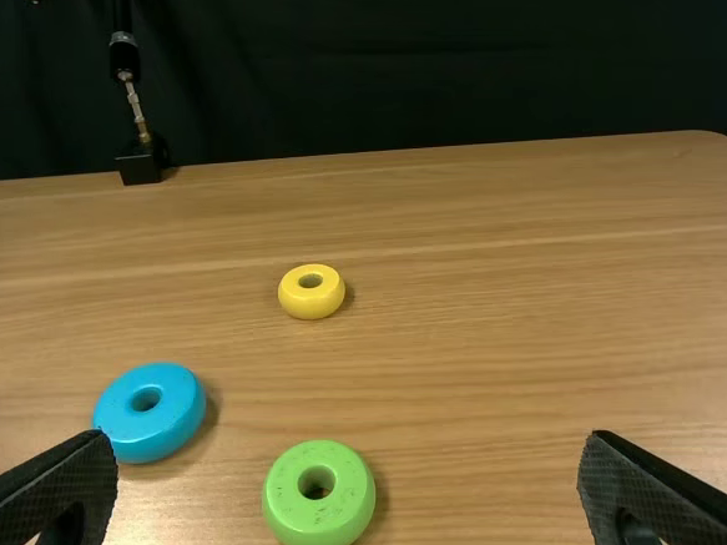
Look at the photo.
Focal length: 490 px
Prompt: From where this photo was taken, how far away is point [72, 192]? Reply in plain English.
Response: Around 0.554 m.

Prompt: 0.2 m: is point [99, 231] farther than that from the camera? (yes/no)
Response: Yes

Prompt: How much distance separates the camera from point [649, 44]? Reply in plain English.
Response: Close to 0.622 m.

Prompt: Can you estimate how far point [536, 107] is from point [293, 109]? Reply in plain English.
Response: The distance is about 0.333 m.

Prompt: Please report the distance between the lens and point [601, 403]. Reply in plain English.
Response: Estimated at 0.280 m.

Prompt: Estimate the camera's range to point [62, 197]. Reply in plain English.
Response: About 0.542 m.

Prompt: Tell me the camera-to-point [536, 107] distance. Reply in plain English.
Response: Point [536, 107] sits about 0.667 m away.

